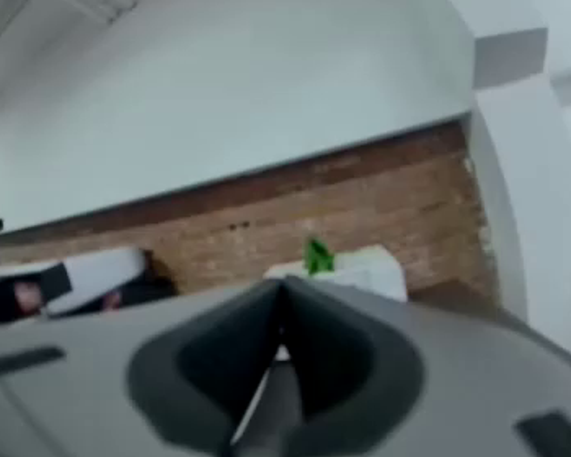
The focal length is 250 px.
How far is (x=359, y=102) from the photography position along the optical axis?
0.864 m

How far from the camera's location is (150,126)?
108.1cm

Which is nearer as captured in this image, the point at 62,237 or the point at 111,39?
the point at 111,39

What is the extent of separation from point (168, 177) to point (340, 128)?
2.642ft

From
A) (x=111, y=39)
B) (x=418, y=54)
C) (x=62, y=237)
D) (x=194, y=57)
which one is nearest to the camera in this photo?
(x=418, y=54)

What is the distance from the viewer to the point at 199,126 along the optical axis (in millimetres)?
1018

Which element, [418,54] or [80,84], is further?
[80,84]

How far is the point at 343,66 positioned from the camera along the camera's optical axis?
0.859 m

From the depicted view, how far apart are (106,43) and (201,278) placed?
1.683 m

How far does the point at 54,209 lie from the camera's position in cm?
130.4

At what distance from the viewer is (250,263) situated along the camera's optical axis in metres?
1.156

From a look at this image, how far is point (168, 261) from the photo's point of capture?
125.6 cm

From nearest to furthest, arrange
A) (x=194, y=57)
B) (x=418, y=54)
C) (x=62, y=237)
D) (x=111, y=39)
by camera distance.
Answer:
(x=418, y=54), (x=194, y=57), (x=111, y=39), (x=62, y=237)

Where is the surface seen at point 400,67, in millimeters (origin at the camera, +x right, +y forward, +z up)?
(488, 811, 633)

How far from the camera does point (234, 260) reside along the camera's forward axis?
3.847 feet

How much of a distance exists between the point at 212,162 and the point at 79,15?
2107mm

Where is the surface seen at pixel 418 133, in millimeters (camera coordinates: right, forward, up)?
(592, 947, 391)

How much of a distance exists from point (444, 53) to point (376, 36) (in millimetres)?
308

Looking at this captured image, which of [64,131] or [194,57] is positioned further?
[64,131]

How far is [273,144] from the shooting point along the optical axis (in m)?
0.953

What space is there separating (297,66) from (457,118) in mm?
729

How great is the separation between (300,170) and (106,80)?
1.361 meters

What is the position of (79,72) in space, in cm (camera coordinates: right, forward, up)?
(-152.7, 121.4, 102.2)
